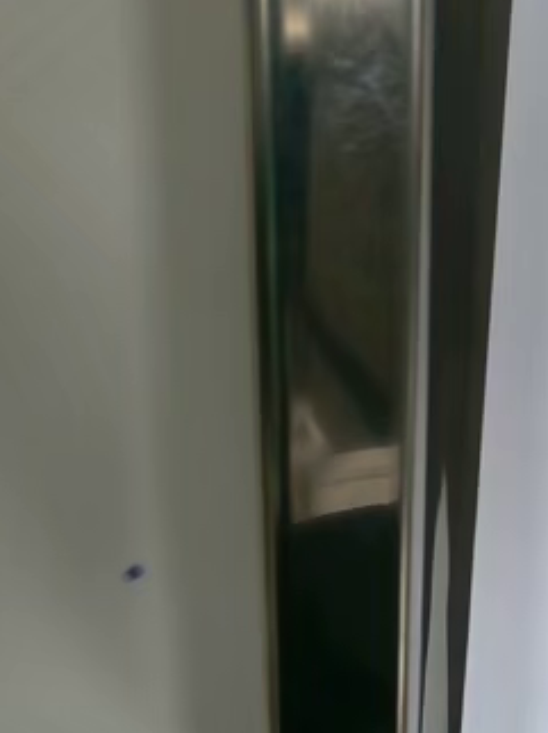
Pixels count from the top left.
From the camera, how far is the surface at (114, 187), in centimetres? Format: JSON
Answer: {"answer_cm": 9.1}
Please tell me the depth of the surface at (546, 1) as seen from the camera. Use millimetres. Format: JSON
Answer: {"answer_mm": 89}
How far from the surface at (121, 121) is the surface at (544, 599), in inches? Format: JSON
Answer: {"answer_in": 2.9}
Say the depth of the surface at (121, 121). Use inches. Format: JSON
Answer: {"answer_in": 3.5}
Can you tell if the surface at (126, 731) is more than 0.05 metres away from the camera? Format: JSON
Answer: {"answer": true}
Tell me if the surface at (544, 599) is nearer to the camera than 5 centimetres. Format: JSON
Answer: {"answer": false}
